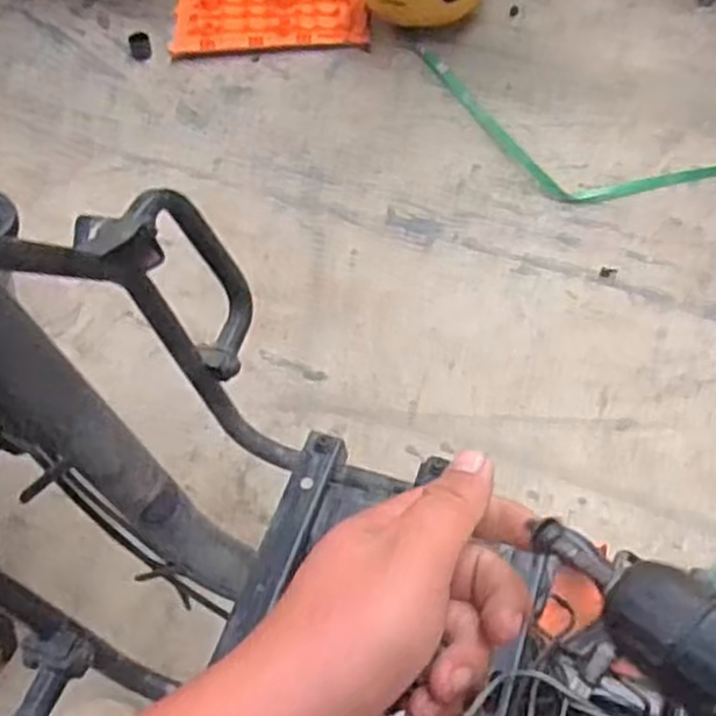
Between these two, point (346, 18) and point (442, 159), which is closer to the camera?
point (442, 159)

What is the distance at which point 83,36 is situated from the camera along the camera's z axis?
1415 millimetres

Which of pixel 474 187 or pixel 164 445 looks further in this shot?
pixel 474 187

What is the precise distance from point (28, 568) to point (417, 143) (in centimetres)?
78.2

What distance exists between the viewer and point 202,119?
1.279 m

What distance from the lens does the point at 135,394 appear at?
3.329 ft

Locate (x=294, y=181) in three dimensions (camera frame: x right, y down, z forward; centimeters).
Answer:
(-9.3, -25.9, 121.3)

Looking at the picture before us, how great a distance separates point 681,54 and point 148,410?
102.8 centimetres

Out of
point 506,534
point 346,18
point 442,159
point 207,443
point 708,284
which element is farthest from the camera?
point 346,18

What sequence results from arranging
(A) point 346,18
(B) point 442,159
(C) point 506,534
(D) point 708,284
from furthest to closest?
(A) point 346,18
(B) point 442,159
(D) point 708,284
(C) point 506,534

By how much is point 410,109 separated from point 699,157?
0.435 m

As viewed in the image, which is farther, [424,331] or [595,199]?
[595,199]

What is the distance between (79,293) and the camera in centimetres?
111.1

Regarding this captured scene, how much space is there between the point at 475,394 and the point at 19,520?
0.540m

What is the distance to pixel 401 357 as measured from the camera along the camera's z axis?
104.0cm

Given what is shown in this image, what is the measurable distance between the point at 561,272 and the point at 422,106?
1.198 ft

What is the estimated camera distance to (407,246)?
1144mm

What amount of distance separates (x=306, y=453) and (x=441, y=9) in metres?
0.898

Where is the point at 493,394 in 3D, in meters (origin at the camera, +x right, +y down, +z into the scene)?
(0.164, 0.044, 1.004)

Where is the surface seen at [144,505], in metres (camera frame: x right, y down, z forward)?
(-0.141, 0.097, 0.551)

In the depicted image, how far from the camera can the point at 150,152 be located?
4.062 ft

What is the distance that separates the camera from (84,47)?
1.398 meters

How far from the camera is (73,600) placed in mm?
863
